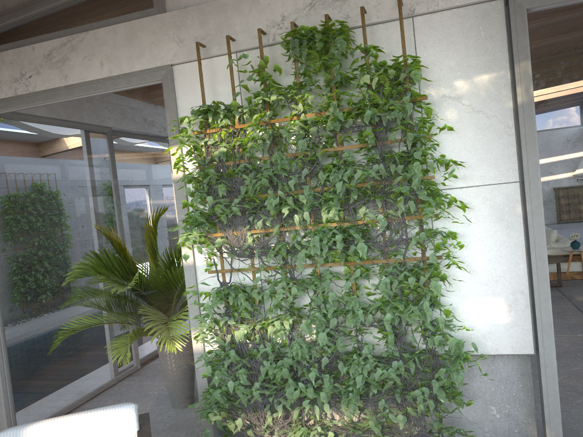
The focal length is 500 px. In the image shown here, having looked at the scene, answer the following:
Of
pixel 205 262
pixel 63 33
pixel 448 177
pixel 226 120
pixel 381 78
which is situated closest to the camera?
pixel 448 177

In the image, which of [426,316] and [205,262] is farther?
[205,262]

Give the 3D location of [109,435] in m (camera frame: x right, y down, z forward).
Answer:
(-0.90, 1.07, 2.50)

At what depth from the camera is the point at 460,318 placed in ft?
9.30

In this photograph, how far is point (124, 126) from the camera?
11.2ft

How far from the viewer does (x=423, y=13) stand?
109 inches

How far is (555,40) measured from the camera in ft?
8.58

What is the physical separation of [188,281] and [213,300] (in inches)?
14.8

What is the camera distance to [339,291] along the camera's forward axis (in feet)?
9.93

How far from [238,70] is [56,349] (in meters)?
2.44

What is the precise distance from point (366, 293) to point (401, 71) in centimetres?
124

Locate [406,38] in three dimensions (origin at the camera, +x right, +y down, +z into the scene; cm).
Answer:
(64, -100, 281)

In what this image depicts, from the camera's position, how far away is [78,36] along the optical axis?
3.39 metres

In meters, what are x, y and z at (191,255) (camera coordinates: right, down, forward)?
(-0.65, 0.24, 3.28)

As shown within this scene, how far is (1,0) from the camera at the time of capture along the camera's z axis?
11.9ft

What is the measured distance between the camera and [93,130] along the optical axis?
3475 millimetres

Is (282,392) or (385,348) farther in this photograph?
(282,392)

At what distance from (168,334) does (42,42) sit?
7.18 ft

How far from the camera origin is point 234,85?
2987 millimetres

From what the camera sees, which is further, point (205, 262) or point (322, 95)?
point (205, 262)

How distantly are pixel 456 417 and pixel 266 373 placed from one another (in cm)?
112

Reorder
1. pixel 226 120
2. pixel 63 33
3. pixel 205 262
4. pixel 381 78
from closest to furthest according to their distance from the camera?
pixel 381 78 → pixel 226 120 → pixel 205 262 → pixel 63 33

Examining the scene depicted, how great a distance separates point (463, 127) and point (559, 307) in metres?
1.10
